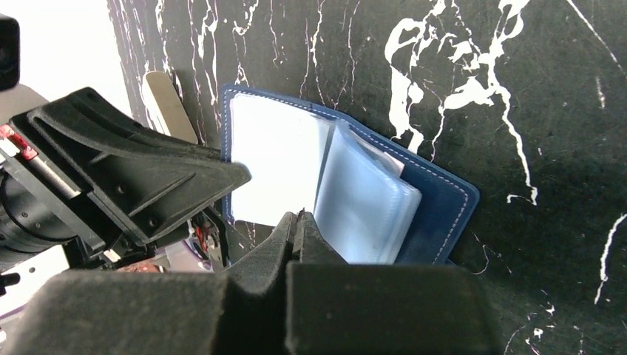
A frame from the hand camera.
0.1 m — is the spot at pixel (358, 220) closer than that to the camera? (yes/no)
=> No
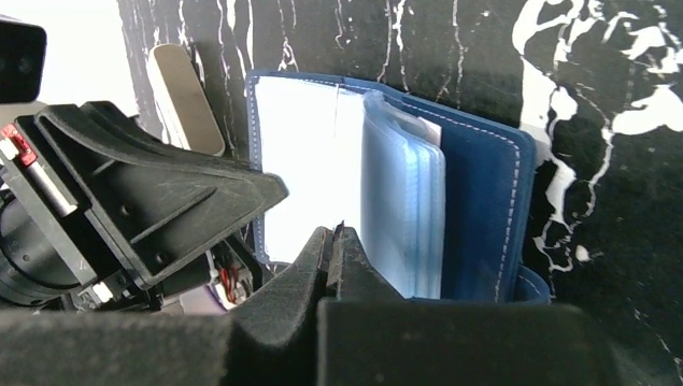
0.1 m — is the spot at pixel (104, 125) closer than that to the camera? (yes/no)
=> No
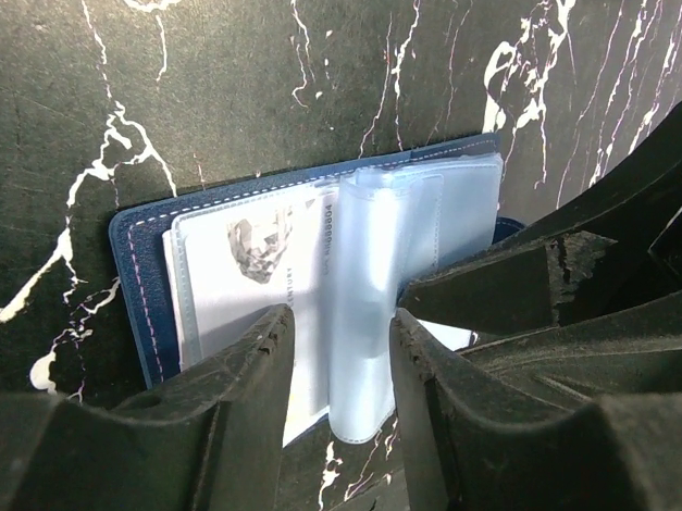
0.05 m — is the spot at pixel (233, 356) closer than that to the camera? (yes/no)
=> No
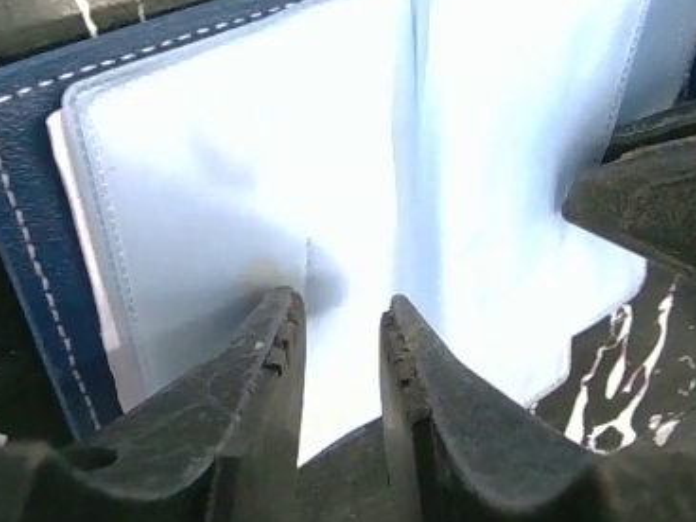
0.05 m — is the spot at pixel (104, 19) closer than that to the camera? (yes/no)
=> No
